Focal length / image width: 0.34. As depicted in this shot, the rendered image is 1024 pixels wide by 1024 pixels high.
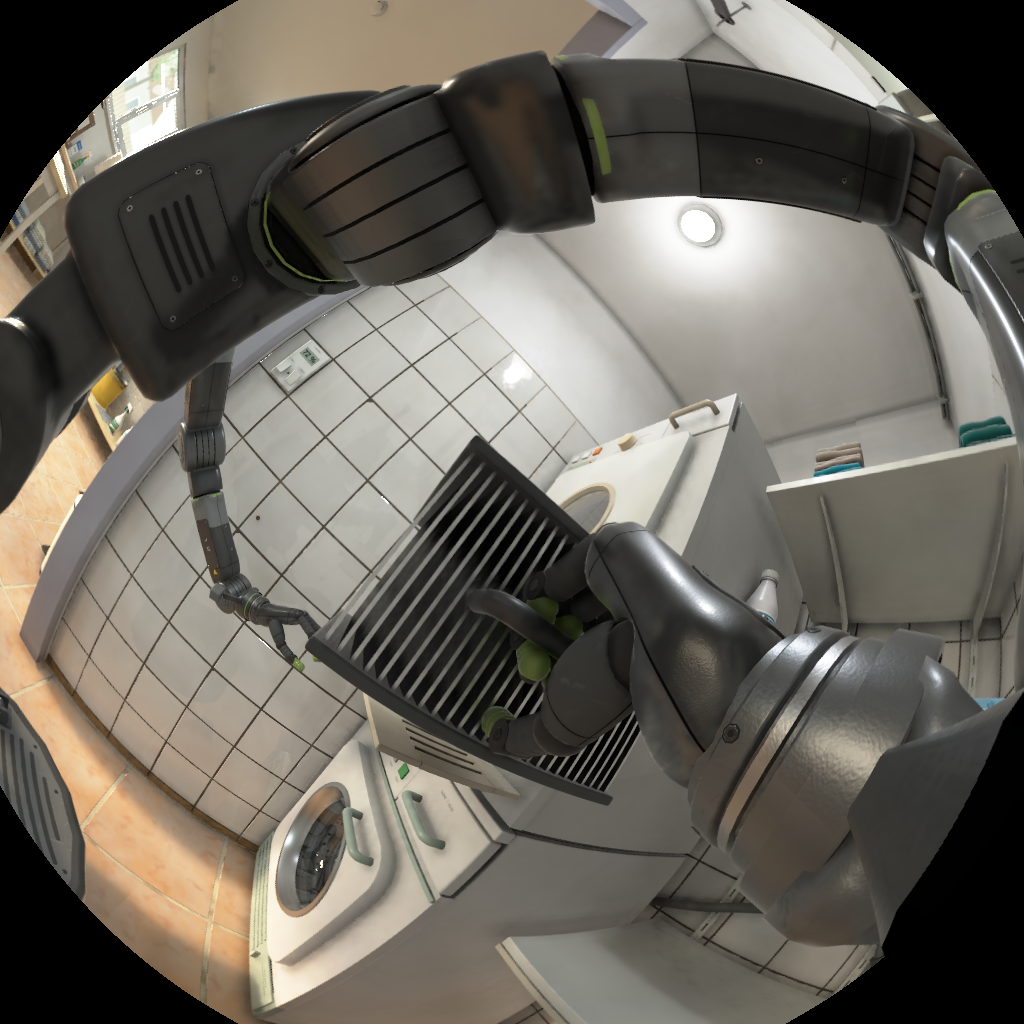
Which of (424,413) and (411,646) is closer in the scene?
(411,646)

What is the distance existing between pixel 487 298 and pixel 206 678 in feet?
4.742

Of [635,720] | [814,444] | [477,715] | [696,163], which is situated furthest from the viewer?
[814,444]

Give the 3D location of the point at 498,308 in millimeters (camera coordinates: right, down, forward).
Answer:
(-48, -717, 1091)

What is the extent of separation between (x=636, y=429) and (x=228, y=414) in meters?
1.401

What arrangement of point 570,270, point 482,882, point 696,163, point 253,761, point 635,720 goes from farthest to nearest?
1. point 570,270
2. point 253,761
3. point 482,882
4. point 635,720
5. point 696,163

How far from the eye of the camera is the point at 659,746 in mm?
64

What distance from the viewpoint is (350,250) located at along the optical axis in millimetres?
121

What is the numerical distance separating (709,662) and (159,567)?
3.422ft

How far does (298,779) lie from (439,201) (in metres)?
1.140

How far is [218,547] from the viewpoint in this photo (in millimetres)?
498

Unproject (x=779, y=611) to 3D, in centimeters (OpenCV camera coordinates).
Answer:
(60.4, 22.5, 60.7)

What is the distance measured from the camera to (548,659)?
0.469 ft

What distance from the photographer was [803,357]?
933 mm

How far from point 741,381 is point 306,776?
82.18 inches

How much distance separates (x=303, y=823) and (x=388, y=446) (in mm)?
989

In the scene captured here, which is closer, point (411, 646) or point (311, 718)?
point (411, 646)

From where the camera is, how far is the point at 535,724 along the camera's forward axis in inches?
4.40

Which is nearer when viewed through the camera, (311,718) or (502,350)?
(311,718)

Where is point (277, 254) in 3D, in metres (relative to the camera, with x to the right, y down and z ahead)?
(-0.144, -0.158, 0.139)

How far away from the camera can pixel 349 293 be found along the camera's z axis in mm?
815

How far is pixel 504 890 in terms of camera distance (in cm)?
25.4

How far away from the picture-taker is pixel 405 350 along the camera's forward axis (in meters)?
0.919
